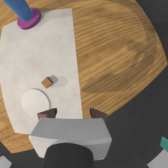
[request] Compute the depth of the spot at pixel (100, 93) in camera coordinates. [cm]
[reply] It's 26.8 cm away.
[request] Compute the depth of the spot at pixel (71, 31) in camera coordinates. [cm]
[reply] It's 23.3 cm away.
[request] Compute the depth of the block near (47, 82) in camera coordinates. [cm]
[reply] It's 21.9 cm away.
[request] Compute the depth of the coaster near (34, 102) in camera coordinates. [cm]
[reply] It's 23.7 cm away.
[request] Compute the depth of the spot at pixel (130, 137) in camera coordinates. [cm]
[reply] It's 124.7 cm away.
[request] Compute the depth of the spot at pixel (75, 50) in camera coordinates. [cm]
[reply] It's 24.2 cm away.
